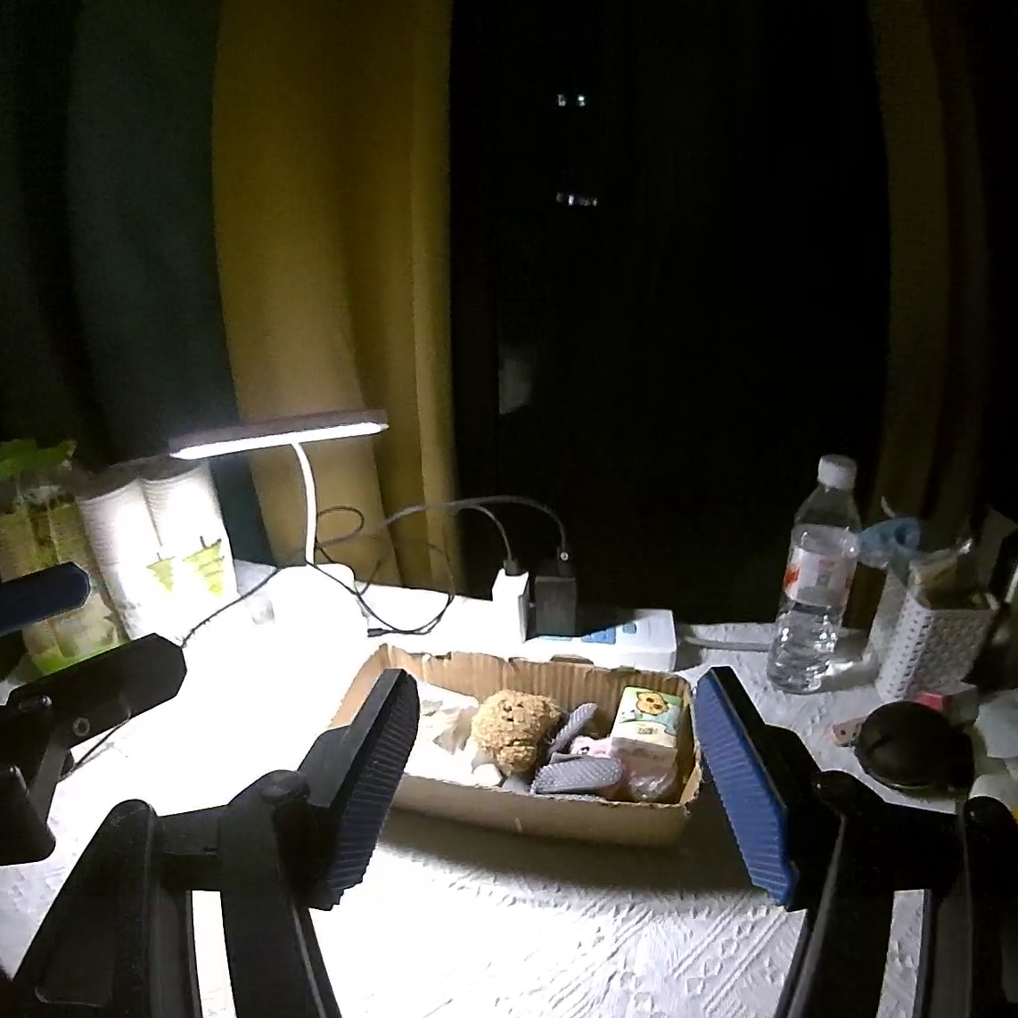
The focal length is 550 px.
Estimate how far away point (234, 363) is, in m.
0.56
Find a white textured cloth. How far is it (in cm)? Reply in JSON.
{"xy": [565, 974], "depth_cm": 25.2}
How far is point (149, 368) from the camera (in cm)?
53.9
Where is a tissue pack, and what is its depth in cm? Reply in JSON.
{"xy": [652, 718], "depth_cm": 36.5}
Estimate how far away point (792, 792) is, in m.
0.08
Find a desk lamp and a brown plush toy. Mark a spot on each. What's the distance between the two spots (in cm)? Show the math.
Desk lamp: pixel (280, 435), depth ≈ 32.9 cm
Brown plush toy: pixel (513, 729), depth ≈ 37.4 cm
Difference across the image ≈ 25.6 cm
Depth difference = 37.4 − 32.9 = 4.5 cm
Straight-line distance = √(difference across the image² + depth difference²) = √(25.6² + 4.5²) = 26.0 cm
